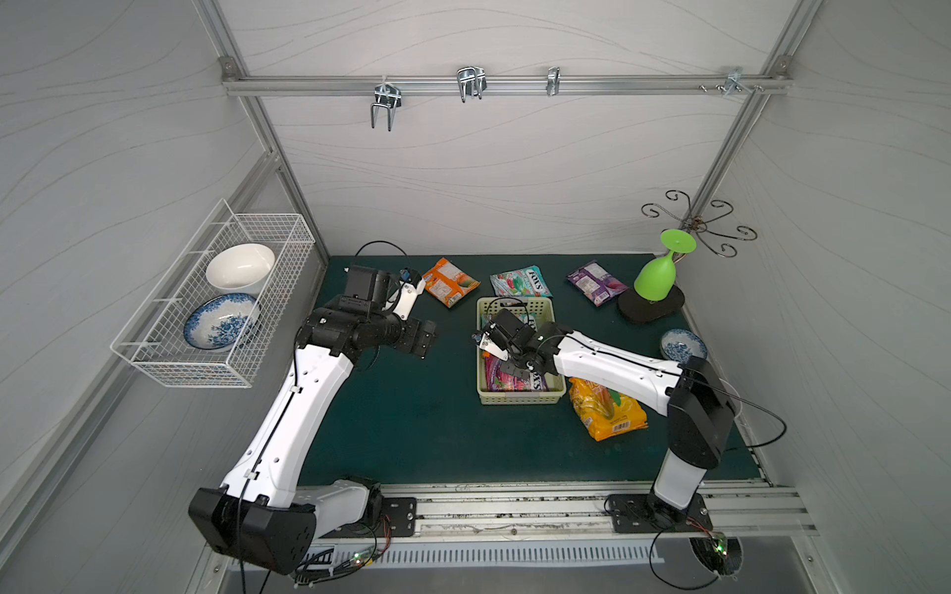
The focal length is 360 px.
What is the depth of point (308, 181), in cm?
103.4
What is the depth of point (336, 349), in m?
0.469
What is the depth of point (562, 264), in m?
1.210
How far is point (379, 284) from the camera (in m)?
0.581
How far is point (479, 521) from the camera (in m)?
0.750
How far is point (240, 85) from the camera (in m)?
0.796
